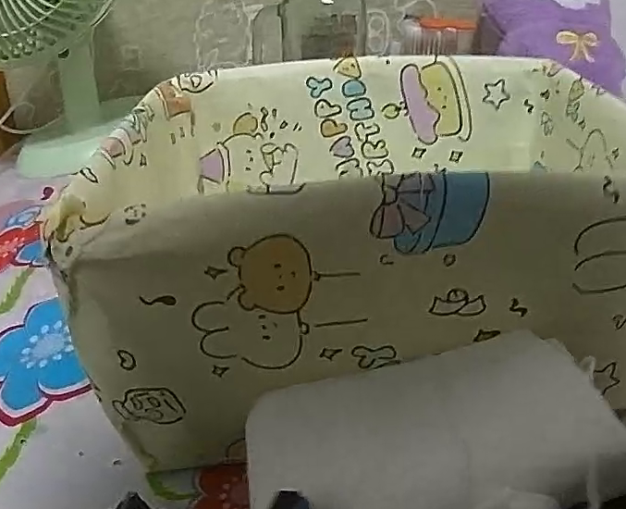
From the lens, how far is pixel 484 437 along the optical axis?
11.5 centimetres

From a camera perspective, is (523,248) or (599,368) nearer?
(523,248)

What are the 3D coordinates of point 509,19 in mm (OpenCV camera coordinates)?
(177, -236, 502)

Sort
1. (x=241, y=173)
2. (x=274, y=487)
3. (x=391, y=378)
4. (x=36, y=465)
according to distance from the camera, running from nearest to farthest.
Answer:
(x=274, y=487), (x=391, y=378), (x=36, y=465), (x=241, y=173)

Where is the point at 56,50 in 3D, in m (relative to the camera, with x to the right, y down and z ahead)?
(-0.214, -0.171, 0.413)

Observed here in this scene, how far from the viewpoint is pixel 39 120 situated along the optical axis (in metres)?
0.614

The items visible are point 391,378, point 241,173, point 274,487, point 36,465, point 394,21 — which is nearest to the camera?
point 274,487

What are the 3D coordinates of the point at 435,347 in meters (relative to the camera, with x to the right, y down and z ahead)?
(0.034, 0.026, 0.155)

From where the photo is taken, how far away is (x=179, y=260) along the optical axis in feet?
0.436

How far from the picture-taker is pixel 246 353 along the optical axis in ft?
0.498

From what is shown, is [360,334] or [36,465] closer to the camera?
[360,334]

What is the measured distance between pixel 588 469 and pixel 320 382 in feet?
0.260

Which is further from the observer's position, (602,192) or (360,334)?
(360,334)

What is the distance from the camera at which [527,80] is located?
0.259 m

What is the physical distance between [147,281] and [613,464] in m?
0.114

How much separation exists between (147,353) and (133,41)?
1.780ft

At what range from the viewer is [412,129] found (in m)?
0.268

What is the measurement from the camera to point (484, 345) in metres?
0.152

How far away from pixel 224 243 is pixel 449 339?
2.69 inches

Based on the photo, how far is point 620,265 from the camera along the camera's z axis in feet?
0.465

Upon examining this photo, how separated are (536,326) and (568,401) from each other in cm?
3.8

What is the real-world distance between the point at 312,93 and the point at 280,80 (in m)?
0.016

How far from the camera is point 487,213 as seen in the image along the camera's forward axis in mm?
132
